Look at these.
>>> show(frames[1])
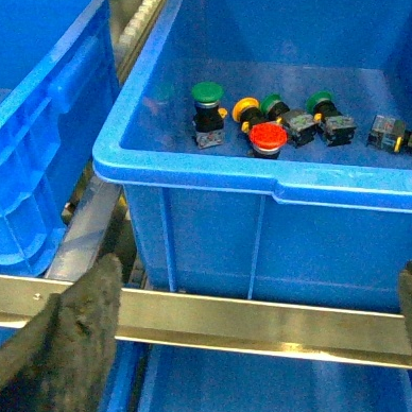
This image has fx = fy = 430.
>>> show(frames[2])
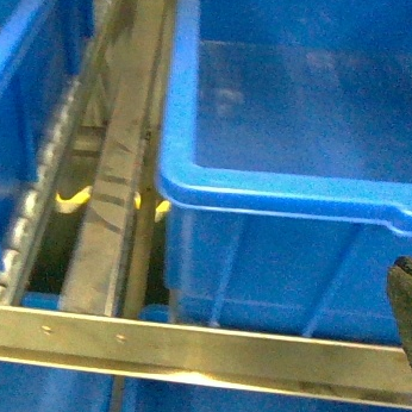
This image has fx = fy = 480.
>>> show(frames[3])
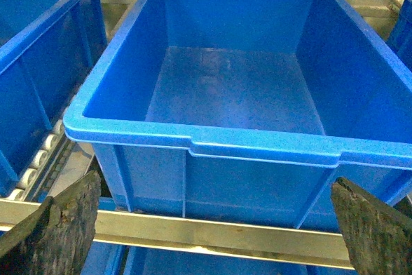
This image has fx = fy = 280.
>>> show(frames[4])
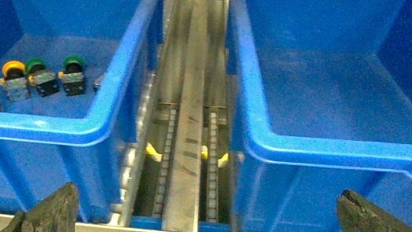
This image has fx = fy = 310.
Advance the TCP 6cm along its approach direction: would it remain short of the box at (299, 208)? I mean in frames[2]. yes
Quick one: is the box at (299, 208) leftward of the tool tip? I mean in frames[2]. no
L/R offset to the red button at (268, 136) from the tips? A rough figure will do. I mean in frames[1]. The TCP must translate sideways to align with the red button at (268, 136), by 5cm right.
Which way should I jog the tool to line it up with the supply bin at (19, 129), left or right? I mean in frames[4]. Relative to the gripper, the supply bin at (19, 129) is on the left.
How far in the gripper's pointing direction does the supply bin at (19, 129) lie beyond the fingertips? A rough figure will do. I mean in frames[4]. The forward offset of the supply bin at (19, 129) from the gripper's fingertips along the gripper's axis is 14cm.
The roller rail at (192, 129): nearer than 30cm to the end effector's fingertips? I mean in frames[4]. no
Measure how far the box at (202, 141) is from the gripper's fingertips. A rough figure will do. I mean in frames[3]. From the end effector fingertips to the box at (202, 141) it is 12cm.
